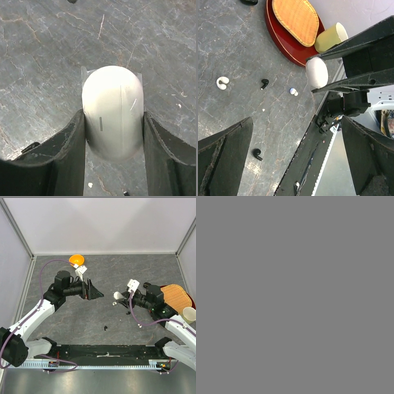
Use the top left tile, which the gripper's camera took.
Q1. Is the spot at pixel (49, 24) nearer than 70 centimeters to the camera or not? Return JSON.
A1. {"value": true}

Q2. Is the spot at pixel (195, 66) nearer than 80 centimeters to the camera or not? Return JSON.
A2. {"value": true}

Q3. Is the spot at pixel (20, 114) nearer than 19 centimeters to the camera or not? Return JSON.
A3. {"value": false}

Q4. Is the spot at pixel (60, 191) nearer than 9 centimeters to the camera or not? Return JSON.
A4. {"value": true}

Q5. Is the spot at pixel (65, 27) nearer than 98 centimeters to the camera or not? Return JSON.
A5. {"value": true}

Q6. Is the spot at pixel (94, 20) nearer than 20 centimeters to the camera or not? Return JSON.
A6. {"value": false}

